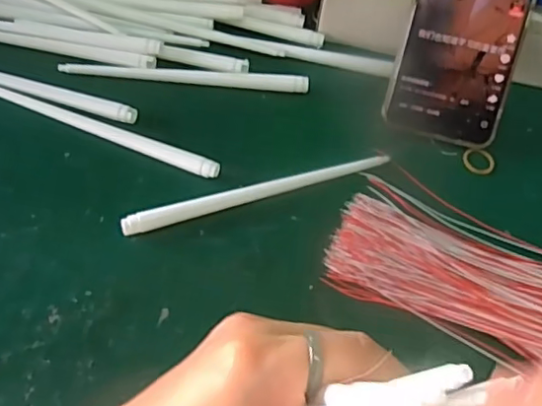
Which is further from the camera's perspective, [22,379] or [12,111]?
[12,111]

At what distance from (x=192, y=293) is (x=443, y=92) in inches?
8.59

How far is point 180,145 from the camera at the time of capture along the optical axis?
0.39m

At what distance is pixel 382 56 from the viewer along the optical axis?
0.45 m

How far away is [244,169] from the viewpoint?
388mm

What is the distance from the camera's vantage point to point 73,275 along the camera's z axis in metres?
0.34

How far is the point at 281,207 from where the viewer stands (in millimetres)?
377

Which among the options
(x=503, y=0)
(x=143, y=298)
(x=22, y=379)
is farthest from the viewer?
(x=503, y=0)

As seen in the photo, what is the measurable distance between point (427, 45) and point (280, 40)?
0.374 ft

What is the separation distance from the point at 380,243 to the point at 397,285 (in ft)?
0.08

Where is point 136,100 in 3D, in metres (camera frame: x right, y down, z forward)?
(-0.094, -0.072, 0.399)

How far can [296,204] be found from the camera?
0.38 metres

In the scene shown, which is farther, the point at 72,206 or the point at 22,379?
the point at 72,206

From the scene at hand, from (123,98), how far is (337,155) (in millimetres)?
153

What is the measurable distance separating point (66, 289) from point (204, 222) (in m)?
0.09

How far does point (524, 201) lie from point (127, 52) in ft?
0.98

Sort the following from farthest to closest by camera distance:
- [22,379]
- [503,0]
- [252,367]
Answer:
1. [503,0]
2. [22,379]
3. [252,367]

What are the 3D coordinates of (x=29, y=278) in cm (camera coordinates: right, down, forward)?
(-14.0, 4.3, 33.5)

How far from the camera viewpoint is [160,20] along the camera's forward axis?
44.1cm

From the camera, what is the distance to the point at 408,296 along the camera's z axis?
34.1 cm

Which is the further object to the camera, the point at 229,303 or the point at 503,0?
the point at 503,0

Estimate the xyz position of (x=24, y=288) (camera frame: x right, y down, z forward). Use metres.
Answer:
(-0.141, 0.049, 0.331)

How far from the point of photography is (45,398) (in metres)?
0.30
